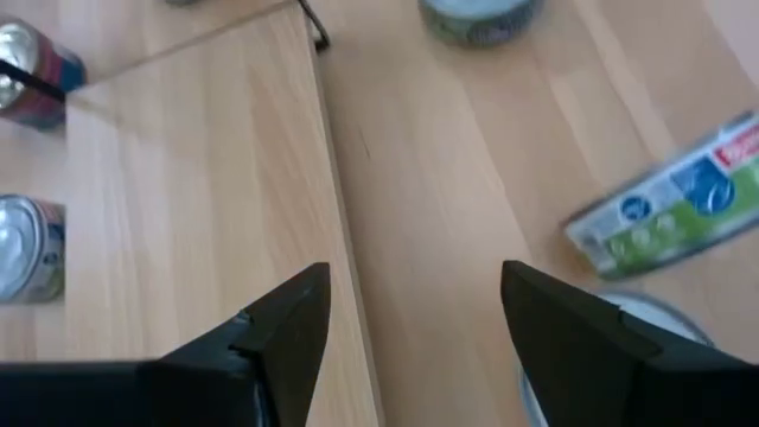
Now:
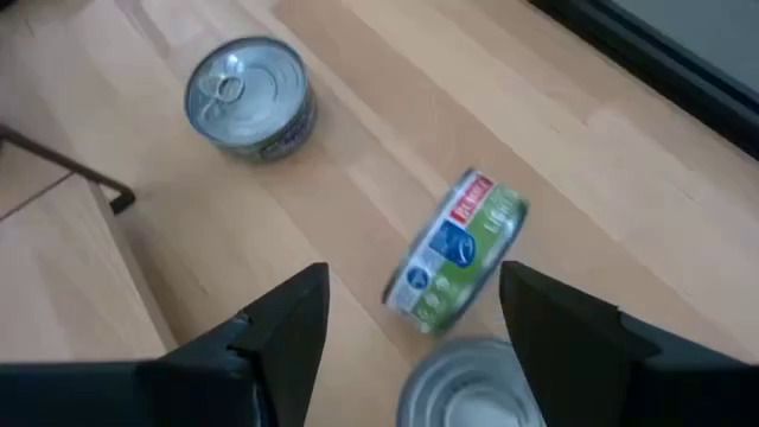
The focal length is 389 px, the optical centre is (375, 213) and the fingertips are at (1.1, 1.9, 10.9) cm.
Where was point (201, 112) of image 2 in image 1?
out of view
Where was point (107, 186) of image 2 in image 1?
[313, 23]
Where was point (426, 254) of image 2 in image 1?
[661, 186]
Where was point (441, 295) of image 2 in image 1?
[657, 236]
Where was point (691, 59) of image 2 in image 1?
out of view
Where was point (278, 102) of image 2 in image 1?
out of view
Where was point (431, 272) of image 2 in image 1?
[657, 206]
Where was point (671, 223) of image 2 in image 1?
out of view
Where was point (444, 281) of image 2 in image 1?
[671, 221]
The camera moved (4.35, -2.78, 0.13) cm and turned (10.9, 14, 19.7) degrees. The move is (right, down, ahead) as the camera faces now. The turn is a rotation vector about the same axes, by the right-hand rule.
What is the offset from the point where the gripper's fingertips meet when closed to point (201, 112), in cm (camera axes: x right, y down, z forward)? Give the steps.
In image 1: out of view, so can't triangulate
Estimated depth ≈ 26.6 cm
Right of the camera = (x − centre x) × depth ÷ focal length = (201 − 375) × 26.6 ÷ 389 = -11.9 cm
Down from the camera = (y − centre y) × depth ÷ focal length = (112 − 213) × 26.6 ÷ 389 = -6.9 cm
From the fingertips = (right, down, depth) − fingertips = (-11.9, -6.9, 26.6) − (1.1, 1.9, 10.9) = (-13.0, -8.8, 15.7) cm
If I closed now, would that point be between the fingertips? no
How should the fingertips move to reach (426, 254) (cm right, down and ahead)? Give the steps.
In image 1: (661, 186)
Lens distortion: small
Without the rotation = (661, 186) rotated by (-10.9, -14, -19.7) degrees = (524, 191)
Disparity in x = 524 − 426 = 98 px
Pixels from centre = 524 − 375 = 149 px
Depth = (focal length × move right − pixels from centre × move ahead) ÷ disparity = (389 × 4.35 − 149 × 0.13) ÷ 98 = (1692.15 − 19.37) ÷ 98 = 1672.78 ÷ 98 = 17.1 cm
Right of the camera = (x − centre x) × depth ÷ focal length = (426 − 375) × 17.1 ÷ 389 = 2.2 cm
Down from the camera = (y − centre y) × depth ÷ focal length = (254 − 213) × 17.1 ÷ 389 = 1.8 cm
From the fingertips = (right, down, depth) − fingertips = (2.2, 1.8, 17.1) − (1.1, 1.9, 10.9) = (1.1, -0.1, 6.2) cm
If I closed now, would that point be between the fingertips? no
